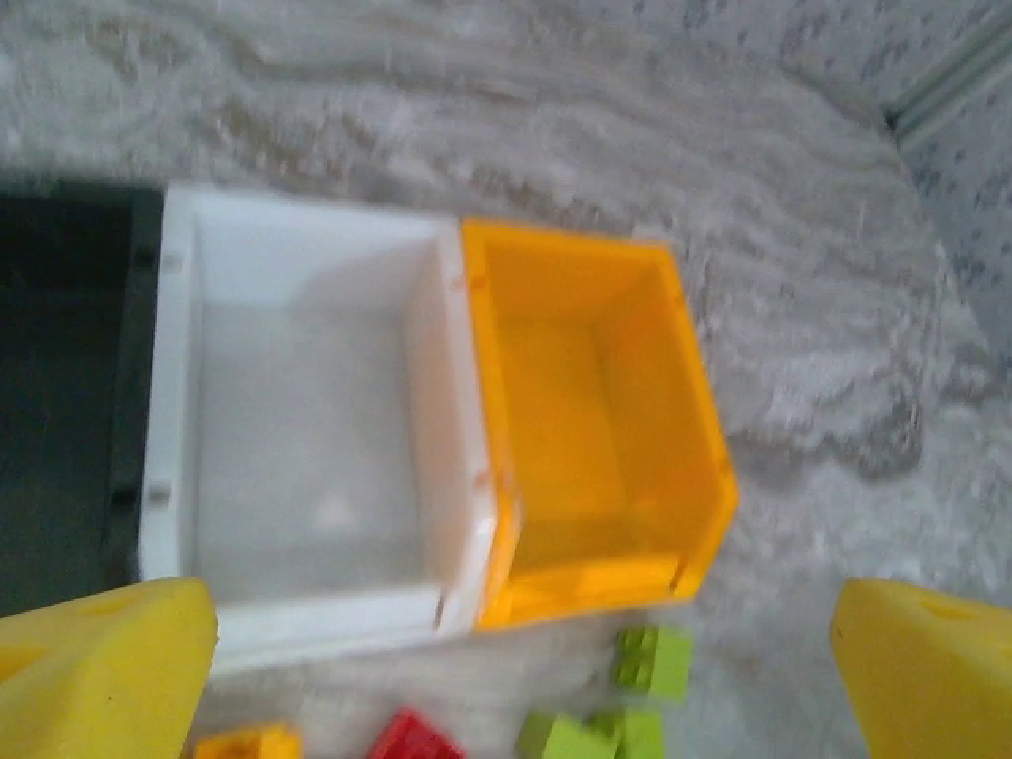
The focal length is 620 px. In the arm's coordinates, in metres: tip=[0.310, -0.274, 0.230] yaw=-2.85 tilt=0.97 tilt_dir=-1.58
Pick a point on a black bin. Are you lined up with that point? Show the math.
Black bin: at (64, 397)
Going straight down, the gripper lands at: (341, 658)
Gap right in the picture ≈ -0.127 m
Gap up in the picture ≈ 0.101 m
Picture right, in the arm's axes = (cos(yaw), sin(yaw)) = (cos(-2.85), sin(-2.85)) = (-0.958, -0.287)
Picture up, in the arm's axes = (-sin(yaw), cos(yaw)) = (0.287, -0.958)
Move = gap right × picture right + gap up × picture up = -0.127 × (-0.958, -0.287) + 0.101 × (0.287, -0.958) = (0.151, -0.060) m
Goal = tip + move = (0.310, -0.274) + (0.151, -0.060) = (0.461, -0.334) m
Length of the move = √(0.151² + (-0.060)²) = 0.162 m
Lined up (within 0.02 m)? 0.162 ≥ 0.02, so no
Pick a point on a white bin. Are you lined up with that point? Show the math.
White bin: at (302, 255)
Going straight down, the gripper lands at: (341, 658)
Gap right in the picture ≈ -0.041 m
Gap up in the picture ≈ 0.166 m
Picture right, in the arm's axes = (cos(yaw), sin(yaw)) = (cos(-2.85), sin(-2.85)) = (-0.958, -0.287)
Picture up, in the arm's axes = (-sin(yaw), cos(yaw)) = (0.287, -0.958)
Move = gap right × picture right + gap up × picture up = -0.041 × (-0.958, -0.287) + 0.166 × (0.287, -0.958) = (0.087, -0.147) m
Goal = tip + move = (0.310, -0.274) + (0.087, -0.147) = (0.397, -0.421) m
Length of the move = √(0.087² + (-0.147)²) = 0.171 m
Lined up (within 0.02 m)? 0.171 ≥ 0.02, so no
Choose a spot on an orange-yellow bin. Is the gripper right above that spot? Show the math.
Orange-yellow bin: at (696, 459)
Going straight down, the gripper lands at: (341, 658)
Gap right in the picture ≈ 0.153 m
Gap up in the picture ≈ 0.091 m
Picture right, in the arm's axes = (cos(yaw), sin(yaw)) = (cos(-2.85), sin(-2.85)) = (-0.958, -0.287)
Picture up, in the arm's axes = (-sin(yaw), cos(yaw)) = (0.287, -0.958)
Move = gap right × picture right + gap up × picture up = 0.153 × (-0.958, -0.287) + 0.091 × (0.287, -0.958) = (-0.120, -0.131) m
Goal = tip + move = (0.310, -0.274) + (-0.120, -0.131) = (0.190, -0.405) m
Length of the move = √((-0.120)² + (-0.131)²) = 0.178 m
Lined up (within 0.02 m)? 0.178 ≥ 0.02, so no
